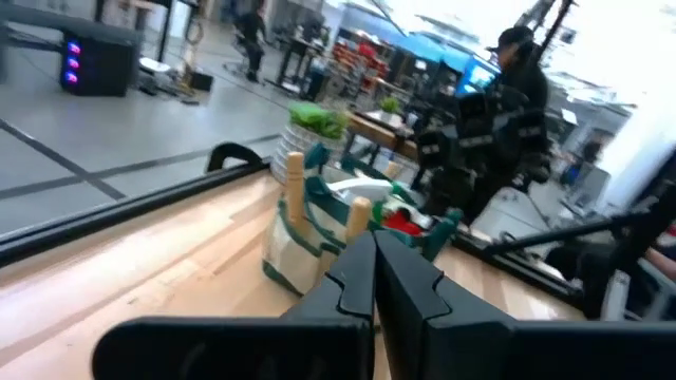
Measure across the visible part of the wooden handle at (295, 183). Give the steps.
Actual span ≈ 8.1 cm
Endpoints: (295, 152), (295, 226)
Span in pixels = 226 − 152 = 74 px
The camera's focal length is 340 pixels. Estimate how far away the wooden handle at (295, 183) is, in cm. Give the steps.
Distance from the camera = focal length × actual span ÷ span in pixels = 340 × 8.1 ÷ 74 = 37.2 cm
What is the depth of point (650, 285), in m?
1.742
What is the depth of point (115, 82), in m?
3.181
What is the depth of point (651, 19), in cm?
420.8
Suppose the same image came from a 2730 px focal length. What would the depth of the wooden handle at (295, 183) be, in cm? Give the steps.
Distance from the camera = focal length × actual span ÷ span in pixels = 2730 × 8.1 ÷ 74 = 298.8 cm
